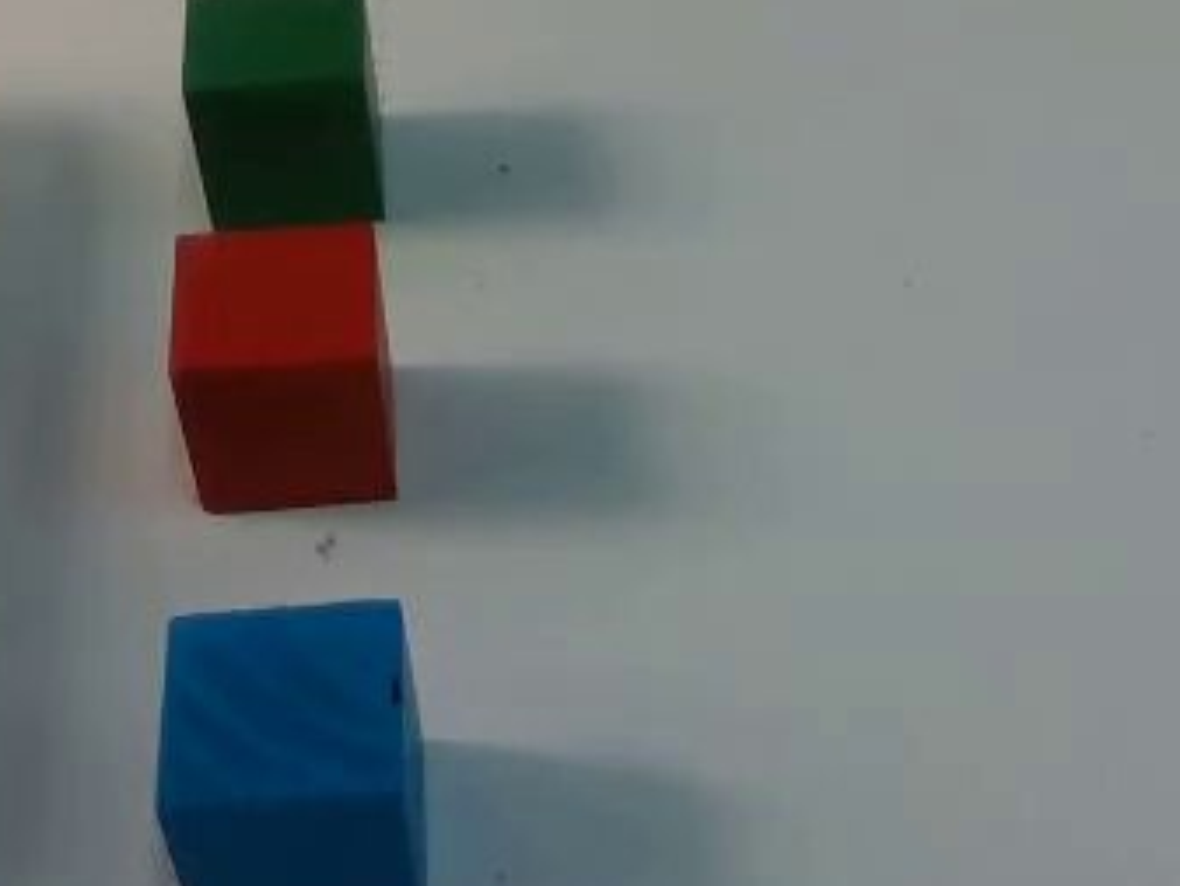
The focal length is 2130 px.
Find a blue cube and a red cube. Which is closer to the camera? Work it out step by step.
Blue cube: at (288, 793), depth ≈ 40.9 cm
Red cube: at (281, 372), depth ≈ 49.1 cm
Comparison: 40.9 < 49.1
Answer: blue cube
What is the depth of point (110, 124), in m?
0.639
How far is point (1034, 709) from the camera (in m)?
0.477
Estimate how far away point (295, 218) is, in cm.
59.6
